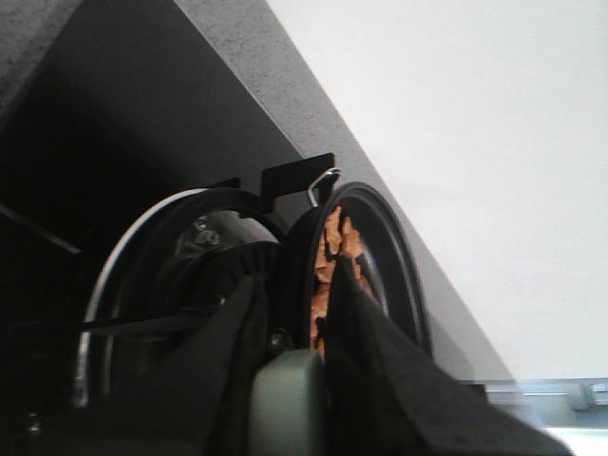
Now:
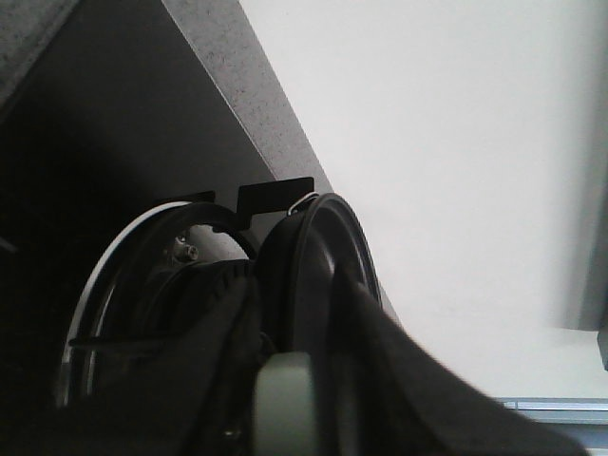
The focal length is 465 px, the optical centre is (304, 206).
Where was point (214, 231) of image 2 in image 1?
[238, 216]
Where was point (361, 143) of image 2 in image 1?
[398, 118]
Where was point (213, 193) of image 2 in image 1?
[238, 179]
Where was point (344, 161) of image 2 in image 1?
[383, 139]
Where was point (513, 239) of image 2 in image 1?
[579, 208]
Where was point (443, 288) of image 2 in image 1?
[507, 265]
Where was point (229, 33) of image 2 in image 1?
[247, 19]
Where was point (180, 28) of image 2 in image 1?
[192, 18]
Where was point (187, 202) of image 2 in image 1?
[204, 189]
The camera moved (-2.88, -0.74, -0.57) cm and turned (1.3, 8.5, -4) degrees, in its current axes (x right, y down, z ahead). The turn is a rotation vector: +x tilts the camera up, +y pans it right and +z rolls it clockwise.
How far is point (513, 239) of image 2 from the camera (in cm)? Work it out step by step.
Same point in image 1: (579, 208)
Lens distortion: small
With the camera's turn undone = (579, 208) rotated by (-1.3, -8.5, 4) degrees = (492, 234)
Parallax in x = 492 - 513 = -21 px
Pixels from centre = 492 - 304 = 188 px
Depth = (focal length * move right - pixels from centre * move ahead) / parallax = (465 * (-2.88) - 188 * (-0.57)) / (-21) = (-1339.2 - (-107.16)) / (-21) = -1232.04 / (-21) = 58.7 cm
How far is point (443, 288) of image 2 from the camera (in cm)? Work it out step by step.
Same point in image 1: (507, 265)
Lens distortion: small
With the camera's turn undone = (507, 265) rotated by (-1.3, -8.5, 4) degrees = (425, 284)
Parallax in x = 425 - 443 = -18 px
Pixels from centre = 425 - 304 = 121 px
Depth = (focal length * move right - pixels from centre * move ahead) / parallax = (465 * (-2.88) - 121 * (-0.57)) / (-18) = (-1339.2 - (-68.97)) / (-18) = -1270.23 / (-18) = 70.6 cm
